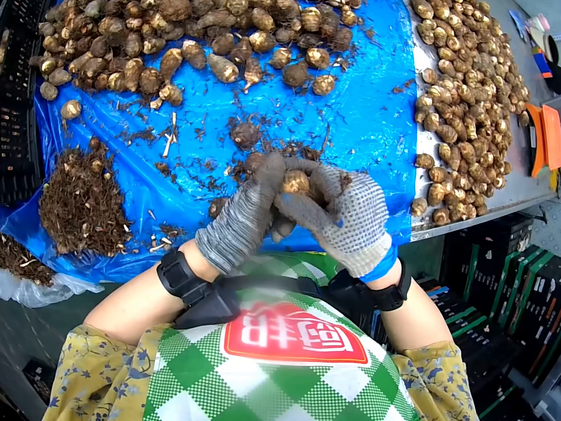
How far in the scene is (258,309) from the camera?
9.18 inches

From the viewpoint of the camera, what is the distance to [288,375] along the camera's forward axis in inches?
6.50

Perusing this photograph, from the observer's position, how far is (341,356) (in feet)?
0.586

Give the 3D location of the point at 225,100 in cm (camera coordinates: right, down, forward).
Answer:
(-9.6, -19.8, 41.0)

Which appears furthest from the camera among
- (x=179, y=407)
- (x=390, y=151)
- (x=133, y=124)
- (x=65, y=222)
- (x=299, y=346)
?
(x=390, y=151)

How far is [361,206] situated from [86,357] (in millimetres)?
303

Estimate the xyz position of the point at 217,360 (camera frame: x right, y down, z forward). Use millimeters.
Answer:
(-47, 117, 165)

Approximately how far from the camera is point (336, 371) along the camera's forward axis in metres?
0.167

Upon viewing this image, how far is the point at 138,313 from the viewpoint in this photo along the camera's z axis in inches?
8.31

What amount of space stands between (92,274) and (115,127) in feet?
0.961

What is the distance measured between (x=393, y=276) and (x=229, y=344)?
179 mm

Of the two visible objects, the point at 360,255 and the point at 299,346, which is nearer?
the point at 299,346

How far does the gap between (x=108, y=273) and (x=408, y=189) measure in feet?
2.063

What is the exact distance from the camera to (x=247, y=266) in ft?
1.104

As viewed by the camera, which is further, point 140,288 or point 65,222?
point 65,222

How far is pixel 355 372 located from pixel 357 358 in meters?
0.015

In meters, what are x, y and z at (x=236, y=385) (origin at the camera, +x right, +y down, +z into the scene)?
(-0.031, 0.134, 0.154)

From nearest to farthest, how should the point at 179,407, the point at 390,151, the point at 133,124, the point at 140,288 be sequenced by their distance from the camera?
the point at 179,407 < the point at 140,288 < the point at 133,124 < the point at 390,151

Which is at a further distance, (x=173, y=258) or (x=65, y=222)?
(x=65, y=222)

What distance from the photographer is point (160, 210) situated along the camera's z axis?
42.3 cm

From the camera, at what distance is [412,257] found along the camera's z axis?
152.0cm

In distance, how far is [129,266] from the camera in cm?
40.8

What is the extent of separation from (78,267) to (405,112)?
77.1cm
